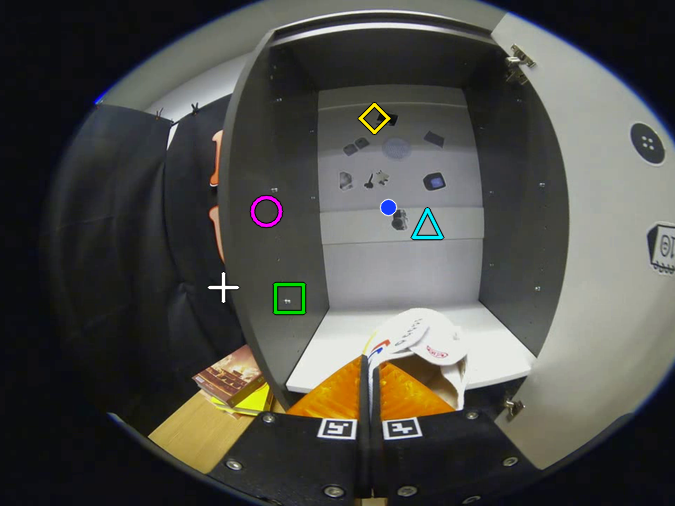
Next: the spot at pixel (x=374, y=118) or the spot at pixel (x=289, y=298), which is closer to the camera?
the spot at pixel (x=289, y=298)
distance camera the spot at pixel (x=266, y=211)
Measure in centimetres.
26.1 centimeters
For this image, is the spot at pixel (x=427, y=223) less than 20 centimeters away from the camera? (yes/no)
no
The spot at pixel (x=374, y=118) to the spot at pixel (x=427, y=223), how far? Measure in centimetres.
29.7 centimeters
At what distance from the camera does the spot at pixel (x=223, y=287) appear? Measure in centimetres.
81.0 centimeters
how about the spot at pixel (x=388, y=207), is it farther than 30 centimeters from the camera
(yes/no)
yes
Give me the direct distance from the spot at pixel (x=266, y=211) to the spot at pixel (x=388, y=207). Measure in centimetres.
27.1 centimeters
